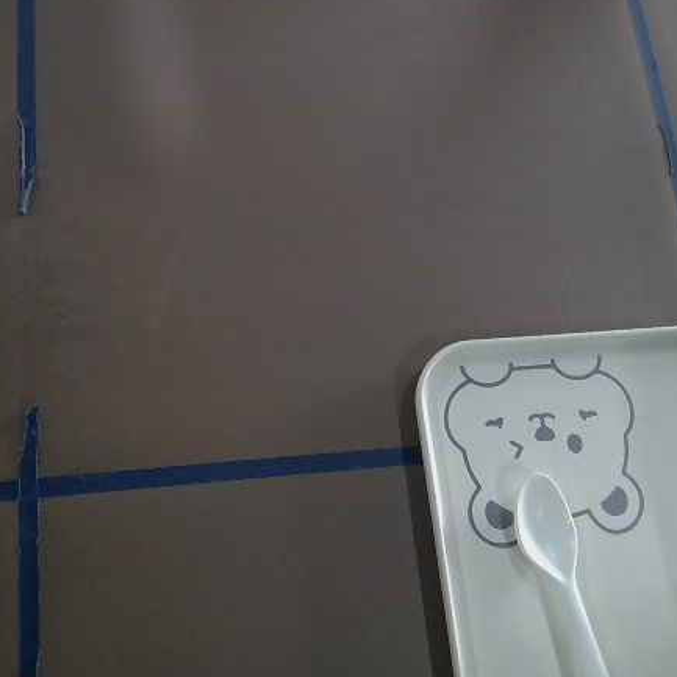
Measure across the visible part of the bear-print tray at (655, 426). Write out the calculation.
Actual span: about 17.3 cm
Edges: (601, 333), (601, 654)
Span in the image = 654 - 333 = 321 px
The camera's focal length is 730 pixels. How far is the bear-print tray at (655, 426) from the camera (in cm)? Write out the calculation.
Depth = focal length * actual span / span in the image = 730 * 17.3 / 321 = 39.3 cm
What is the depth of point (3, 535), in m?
0.35
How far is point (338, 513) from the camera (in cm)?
37.8
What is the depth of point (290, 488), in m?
0.38
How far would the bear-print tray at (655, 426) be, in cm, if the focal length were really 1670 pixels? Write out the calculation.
Depth = focal length * actual span / span in the image = 1670 * 17.3 / 321 = 90.0 cm
